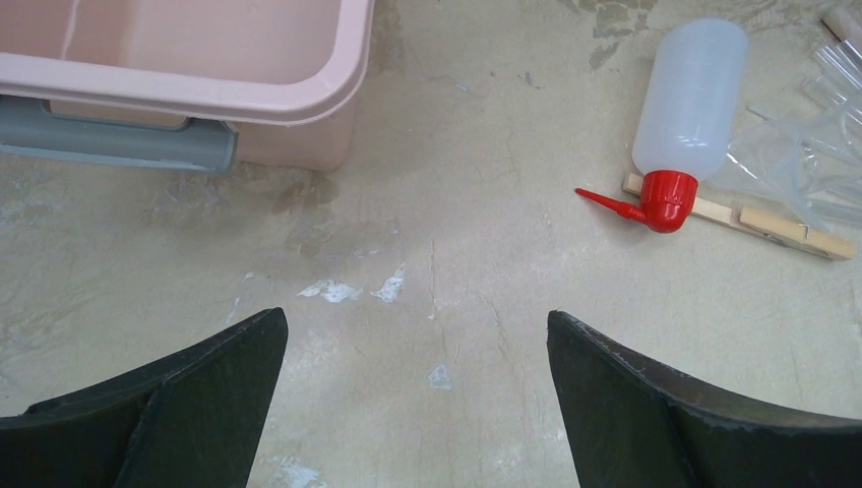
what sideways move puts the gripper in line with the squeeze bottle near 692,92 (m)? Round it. Best guess: 0.18 metres to the right.
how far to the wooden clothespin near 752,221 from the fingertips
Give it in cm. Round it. The gap is 30 centimetres.
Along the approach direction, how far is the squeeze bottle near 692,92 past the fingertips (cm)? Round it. Roughly 19 centimetres.
